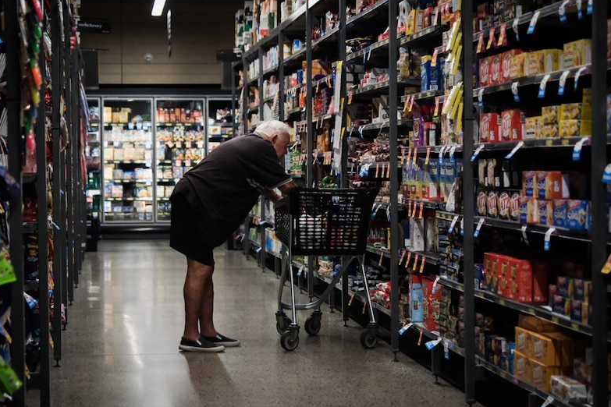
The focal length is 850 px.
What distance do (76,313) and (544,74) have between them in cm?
503

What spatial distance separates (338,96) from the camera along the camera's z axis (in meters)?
6.83

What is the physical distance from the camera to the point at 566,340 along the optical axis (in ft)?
13.1

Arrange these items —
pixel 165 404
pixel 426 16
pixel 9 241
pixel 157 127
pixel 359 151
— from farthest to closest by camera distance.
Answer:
pixel 157 127 > pixel 359 151 > pixel 426 16 > pixel 165 404 > pixel 9 241

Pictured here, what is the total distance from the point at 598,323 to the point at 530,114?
4.35ft

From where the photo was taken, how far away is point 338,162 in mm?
6947

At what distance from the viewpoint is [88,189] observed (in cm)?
1523

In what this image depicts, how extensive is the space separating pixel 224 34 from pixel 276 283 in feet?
26.2

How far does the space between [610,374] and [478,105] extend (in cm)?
166

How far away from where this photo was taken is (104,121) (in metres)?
16.3

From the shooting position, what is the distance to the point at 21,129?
3165mm

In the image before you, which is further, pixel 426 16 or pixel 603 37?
pixel 426 16

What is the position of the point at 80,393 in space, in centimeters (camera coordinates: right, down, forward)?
(-128, 109, 482)

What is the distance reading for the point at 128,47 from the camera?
16.1 metres

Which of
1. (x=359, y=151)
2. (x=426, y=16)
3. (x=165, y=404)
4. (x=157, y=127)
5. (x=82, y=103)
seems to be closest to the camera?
(x=165, y=404)

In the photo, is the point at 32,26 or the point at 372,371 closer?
the point at 32,26

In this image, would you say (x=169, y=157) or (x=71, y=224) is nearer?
(x=71, y=224)

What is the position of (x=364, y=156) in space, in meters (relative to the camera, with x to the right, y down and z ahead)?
(0.47, -0.38, 6.74)

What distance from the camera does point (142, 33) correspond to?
52.9ft

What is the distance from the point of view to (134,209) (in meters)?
16.5

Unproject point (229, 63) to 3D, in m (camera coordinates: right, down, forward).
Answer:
(-1.29, -2.37, 14.30)

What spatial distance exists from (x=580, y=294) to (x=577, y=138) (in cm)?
69

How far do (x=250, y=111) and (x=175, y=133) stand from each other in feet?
15.2
